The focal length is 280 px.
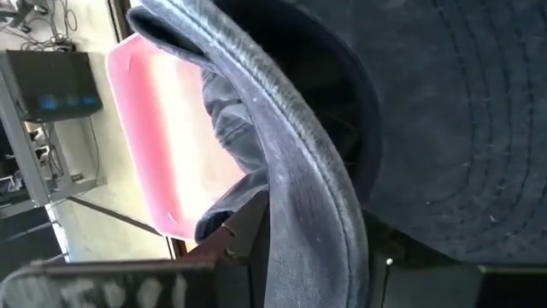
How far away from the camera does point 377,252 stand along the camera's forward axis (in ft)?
0.215

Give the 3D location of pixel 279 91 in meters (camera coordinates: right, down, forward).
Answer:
(0.001, -0.015, 0.063)

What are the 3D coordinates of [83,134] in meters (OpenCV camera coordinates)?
(-1.924, -0.216, 2.738)

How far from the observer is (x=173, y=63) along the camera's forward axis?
293mm

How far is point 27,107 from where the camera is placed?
6.582 feet

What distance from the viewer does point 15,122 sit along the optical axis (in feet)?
7.188

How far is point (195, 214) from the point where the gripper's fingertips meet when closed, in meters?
0.239

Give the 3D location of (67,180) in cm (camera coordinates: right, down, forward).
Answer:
(-207.5, 24.4, 273.1)

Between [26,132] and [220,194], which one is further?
[26,132]

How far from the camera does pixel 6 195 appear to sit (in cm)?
228.1

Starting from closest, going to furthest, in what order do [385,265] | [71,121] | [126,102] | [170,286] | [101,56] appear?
[170,286] < [385,265] < [126,102] < [101,56] < [71,121]

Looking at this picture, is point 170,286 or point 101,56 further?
point 101,56

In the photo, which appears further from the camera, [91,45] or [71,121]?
[71,121]

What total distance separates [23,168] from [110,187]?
0.688 meters

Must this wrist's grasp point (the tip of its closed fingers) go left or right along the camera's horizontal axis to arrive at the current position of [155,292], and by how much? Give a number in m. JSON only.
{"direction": "left", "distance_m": 0.026}

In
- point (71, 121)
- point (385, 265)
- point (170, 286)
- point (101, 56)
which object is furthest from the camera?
point (71, 121)

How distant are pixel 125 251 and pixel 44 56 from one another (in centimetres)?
201.4

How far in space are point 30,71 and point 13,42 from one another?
2.277 ft

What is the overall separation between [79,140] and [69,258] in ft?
8.154

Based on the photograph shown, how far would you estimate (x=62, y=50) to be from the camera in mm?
2208

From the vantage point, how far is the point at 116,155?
2.485 metres

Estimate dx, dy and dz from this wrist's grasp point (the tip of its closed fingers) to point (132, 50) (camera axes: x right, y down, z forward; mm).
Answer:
(-147, -121, 153)

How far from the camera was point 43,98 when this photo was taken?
2.075m

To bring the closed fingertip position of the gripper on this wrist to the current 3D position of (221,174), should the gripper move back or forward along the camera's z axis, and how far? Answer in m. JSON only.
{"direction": "forward", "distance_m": 0.191}

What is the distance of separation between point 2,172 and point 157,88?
9.418 feet

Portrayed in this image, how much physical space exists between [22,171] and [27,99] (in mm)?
671

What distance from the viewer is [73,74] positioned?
2.232 m
